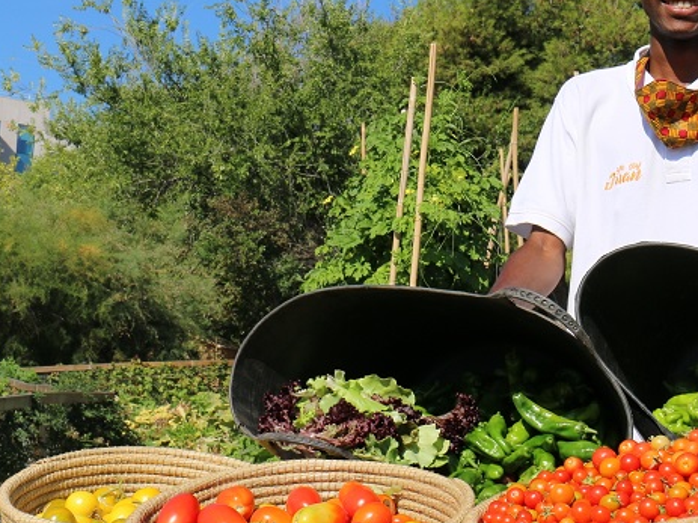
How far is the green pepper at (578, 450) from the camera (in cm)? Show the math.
Endpoints: (556, 445), (600, 447)
True span ≈ 8.4 cm
Span in pixels = sqrt((600 - 556)^2 + (447 - 445)^2) = 44 px
Focal length ≈ 1250 px
Depth = focal length * true span / span in pixels = 1250 * 8.4 / 44 = 238.6 cm
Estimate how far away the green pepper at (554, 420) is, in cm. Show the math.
Endpoints: (511, 398), (596, 438)
True span ≈ 18.1 cm
Span in pixels = sqrt((596 - 511)^2 + (438 - 398)^2) = 94 px
Depth = focal length * true span / span in pixels = 1250 * 18.1 / 94 = 240.7 cm
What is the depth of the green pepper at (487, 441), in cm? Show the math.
Endpoints: (470, 431), (504, 459)
True span ≈ 8.8 cm
Span in pixels = sqrt((504 - 470)^2 + (459 - 431)^2) = 44 px
Depth = focal length * true span / span in pixels = 1250 * 8.8 / 44 = 250.0 cm
